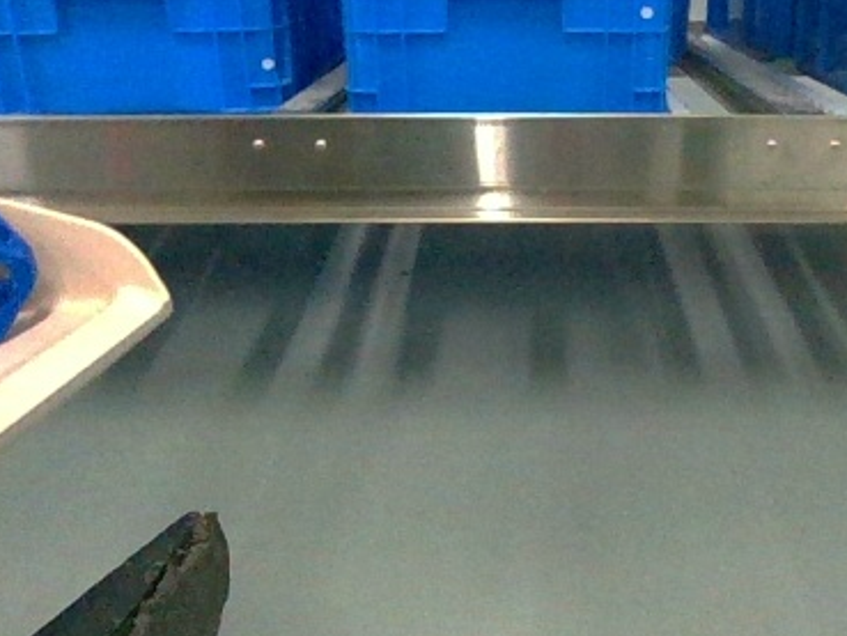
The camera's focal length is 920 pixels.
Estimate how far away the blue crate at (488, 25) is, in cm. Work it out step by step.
Real size ≈ 29.9 cm
Edge pixels: (345, 25), (671, 25)
Apparent size = 671 - 345 = 326 px
Distance from the camera = focal length · real size / apparent size = 920 · 29.9 / 326 = 84.4 cm
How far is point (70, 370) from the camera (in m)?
0.305
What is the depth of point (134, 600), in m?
0.082
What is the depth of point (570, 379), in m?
1.105
